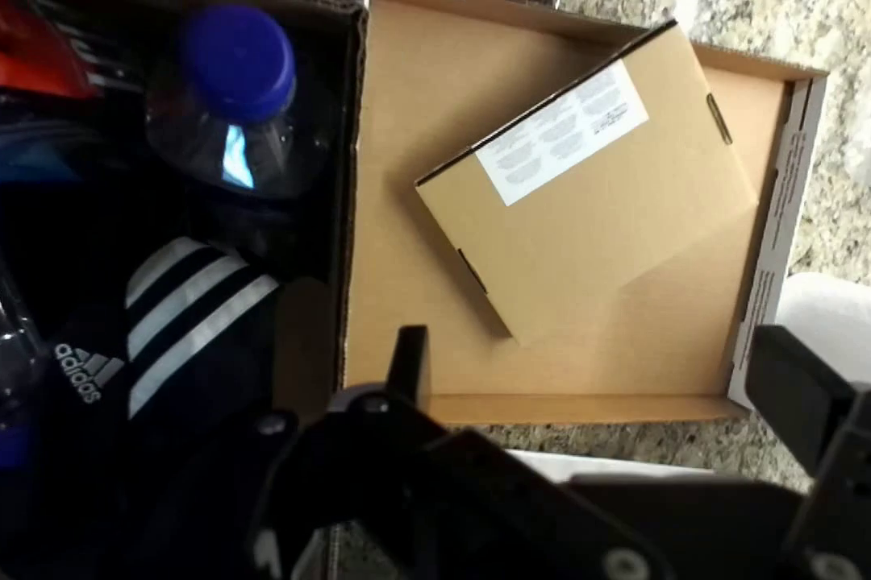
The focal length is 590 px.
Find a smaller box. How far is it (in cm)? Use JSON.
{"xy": [608, 202], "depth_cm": 46.8}
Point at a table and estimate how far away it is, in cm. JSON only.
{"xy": [842, 233], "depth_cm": 61.0}
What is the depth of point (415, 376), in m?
0.128
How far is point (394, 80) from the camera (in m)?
0.446
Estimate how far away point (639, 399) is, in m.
0.570
